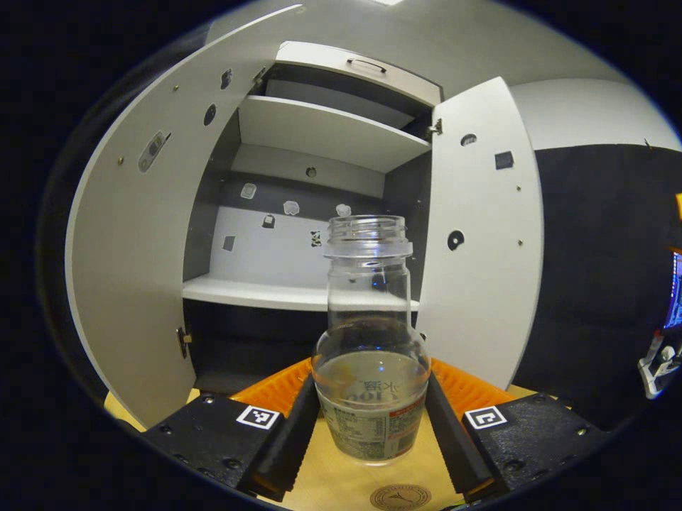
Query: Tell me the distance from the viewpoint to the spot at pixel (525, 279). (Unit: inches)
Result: Around 9.1 in
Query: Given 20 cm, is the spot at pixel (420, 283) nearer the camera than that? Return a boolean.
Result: False
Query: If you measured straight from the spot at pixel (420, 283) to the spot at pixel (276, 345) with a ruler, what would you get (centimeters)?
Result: Around 40.8 cm
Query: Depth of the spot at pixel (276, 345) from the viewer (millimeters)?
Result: Around 544 mm
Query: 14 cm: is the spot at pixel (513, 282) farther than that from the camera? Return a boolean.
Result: True
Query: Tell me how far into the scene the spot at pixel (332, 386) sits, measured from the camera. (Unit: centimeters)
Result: Around 9.1 cm
